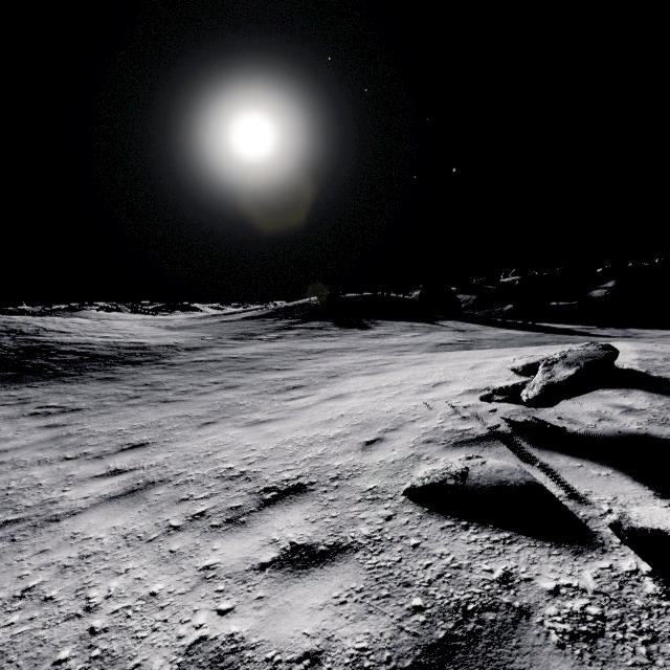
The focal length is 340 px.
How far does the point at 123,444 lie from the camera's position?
20.7 ft

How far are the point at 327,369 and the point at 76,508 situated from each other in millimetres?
8007

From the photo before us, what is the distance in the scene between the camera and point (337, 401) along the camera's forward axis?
22.7ft

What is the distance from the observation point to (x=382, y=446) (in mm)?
4164

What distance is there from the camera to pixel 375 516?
2805 millimetres

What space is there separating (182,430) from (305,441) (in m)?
3.23

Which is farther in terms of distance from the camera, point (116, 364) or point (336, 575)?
point (116, 364)

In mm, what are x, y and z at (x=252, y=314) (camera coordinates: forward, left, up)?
(32250, 7911, 1965)

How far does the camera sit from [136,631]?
2.07 metres

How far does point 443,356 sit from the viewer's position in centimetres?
1141

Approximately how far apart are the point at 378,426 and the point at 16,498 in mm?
5167

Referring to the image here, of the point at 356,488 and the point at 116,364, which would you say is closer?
the point at 356,488

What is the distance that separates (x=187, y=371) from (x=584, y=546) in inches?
505

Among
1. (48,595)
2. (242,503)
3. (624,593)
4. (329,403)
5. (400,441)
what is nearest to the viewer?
(624,593)

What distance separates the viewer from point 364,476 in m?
3.50

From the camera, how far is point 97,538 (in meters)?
3.29

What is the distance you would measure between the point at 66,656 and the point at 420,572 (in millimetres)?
2187

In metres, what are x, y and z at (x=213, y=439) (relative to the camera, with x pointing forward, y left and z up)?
(5.98, 2.18, -1.86)

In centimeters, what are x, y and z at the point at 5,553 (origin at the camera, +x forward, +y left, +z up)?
(333, 327, -217)

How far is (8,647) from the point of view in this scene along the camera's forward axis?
2.14m

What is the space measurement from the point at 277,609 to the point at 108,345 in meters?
19.4

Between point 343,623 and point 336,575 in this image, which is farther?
point 336,575

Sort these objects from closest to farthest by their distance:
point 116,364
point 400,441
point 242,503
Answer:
point 242,503 < point 400,441 < point 116,364
